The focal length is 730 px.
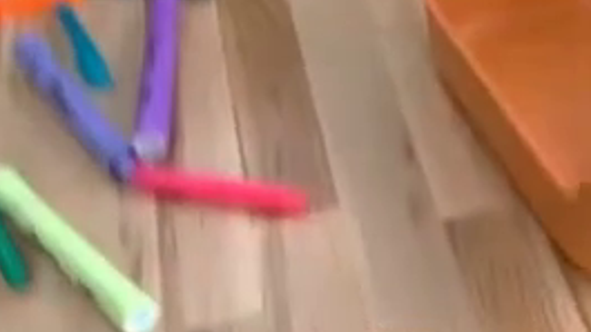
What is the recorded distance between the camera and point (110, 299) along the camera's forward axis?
12.20 inches

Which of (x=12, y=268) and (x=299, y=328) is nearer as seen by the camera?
(x=299, y=328)

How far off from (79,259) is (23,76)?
0.153m

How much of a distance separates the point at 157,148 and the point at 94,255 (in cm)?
7.1

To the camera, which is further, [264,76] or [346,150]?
[264,76]

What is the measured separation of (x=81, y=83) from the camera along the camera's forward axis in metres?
0.421

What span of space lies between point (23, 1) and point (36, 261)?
0.197 meters

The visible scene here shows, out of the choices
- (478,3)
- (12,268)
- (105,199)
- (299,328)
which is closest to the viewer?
(299,328)

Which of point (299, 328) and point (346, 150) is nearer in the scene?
point (299, 328)

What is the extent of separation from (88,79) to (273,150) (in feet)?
0.394

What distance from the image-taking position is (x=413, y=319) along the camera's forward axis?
301 mm

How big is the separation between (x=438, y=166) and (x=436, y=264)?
57mm

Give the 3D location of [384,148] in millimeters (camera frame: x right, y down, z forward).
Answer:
(45, -8, 365)

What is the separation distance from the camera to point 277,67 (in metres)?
0.413

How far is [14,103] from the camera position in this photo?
0.416 m

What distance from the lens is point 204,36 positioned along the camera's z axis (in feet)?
1.435

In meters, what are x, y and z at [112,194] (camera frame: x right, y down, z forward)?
(-0.090, 0.015, 0.364)

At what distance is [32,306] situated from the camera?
1.072 feet

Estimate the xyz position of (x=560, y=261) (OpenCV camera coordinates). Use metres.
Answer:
(0.118, 0.042, 0.311)

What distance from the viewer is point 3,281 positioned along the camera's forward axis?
338 mm

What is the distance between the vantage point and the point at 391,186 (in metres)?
0.350

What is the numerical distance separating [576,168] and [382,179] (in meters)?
0.093

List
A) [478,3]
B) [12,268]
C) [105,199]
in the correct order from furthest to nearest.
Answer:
1. [478,3]
2. [105,199]
3. [12,268]
